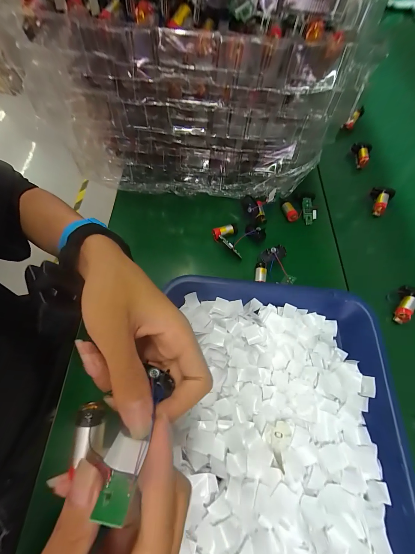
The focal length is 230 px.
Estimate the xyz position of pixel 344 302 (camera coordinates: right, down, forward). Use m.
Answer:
(0.159, 0.030, 0.270)

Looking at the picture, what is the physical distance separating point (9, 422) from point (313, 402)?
316 mm

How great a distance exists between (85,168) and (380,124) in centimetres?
76.1

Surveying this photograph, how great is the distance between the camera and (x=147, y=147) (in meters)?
0.299

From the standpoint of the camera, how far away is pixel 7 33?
19.2 centimetres

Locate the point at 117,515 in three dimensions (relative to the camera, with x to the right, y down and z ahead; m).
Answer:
(-0.039, 0.104, 0.101)

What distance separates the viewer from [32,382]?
0.860ft

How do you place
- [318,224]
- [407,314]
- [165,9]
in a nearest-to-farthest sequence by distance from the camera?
[165,9]
[407,314]
[318,224]

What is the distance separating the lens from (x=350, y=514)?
0.206 meters

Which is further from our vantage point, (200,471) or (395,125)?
(395,125)

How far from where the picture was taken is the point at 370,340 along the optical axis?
0.258 meters

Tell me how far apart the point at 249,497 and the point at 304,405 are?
94 millimetres

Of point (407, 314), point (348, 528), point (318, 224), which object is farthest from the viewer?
point (318, 224)

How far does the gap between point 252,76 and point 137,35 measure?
0.309 feet

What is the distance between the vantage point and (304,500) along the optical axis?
20.3 cm

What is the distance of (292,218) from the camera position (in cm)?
35.0

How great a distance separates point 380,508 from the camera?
207mm

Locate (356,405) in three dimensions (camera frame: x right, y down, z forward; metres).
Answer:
(0.155, 0.133, 0.240)

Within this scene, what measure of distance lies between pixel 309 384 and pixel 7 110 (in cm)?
287.1

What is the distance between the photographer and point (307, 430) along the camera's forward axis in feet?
0.752

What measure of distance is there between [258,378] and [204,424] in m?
0.071

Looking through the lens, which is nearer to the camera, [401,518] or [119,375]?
[119,375]

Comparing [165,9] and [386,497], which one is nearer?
[165,9]
